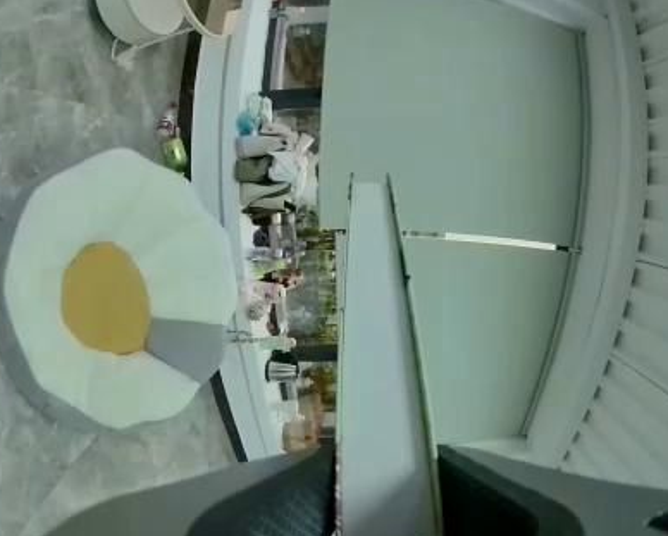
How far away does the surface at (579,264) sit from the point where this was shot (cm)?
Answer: Somewhere near 135 centimetres.
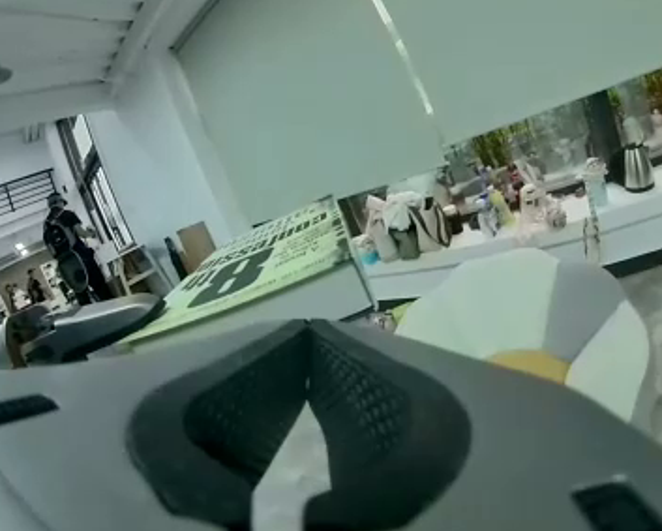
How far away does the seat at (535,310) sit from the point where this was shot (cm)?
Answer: Somewhere near 87 centimetres.
